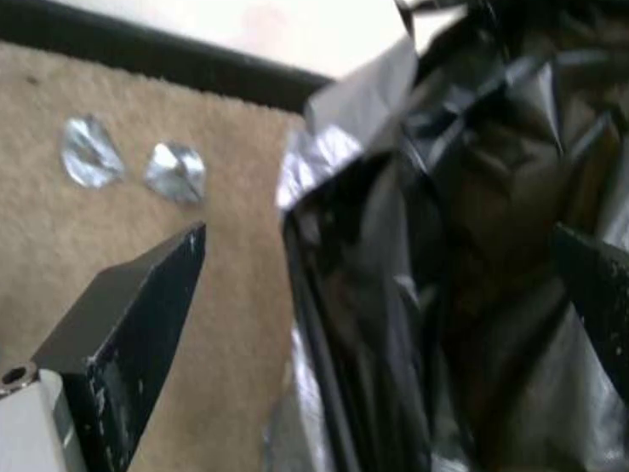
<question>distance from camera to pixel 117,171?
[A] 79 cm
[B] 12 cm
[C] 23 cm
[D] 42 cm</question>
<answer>D</answer>
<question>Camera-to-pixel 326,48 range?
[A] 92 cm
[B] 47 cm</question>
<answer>B</answer>
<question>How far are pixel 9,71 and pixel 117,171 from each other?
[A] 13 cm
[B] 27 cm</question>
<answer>A</answer>
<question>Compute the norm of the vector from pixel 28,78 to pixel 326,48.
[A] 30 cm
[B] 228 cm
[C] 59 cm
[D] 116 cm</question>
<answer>A</answer>
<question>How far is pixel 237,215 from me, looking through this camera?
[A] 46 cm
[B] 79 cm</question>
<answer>A</answer>
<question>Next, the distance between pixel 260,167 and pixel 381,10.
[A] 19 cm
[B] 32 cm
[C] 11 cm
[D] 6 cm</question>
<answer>A</answer>
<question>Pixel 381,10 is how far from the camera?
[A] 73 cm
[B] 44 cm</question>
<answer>B</answer>
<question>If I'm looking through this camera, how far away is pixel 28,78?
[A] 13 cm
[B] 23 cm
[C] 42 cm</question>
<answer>C</answer>
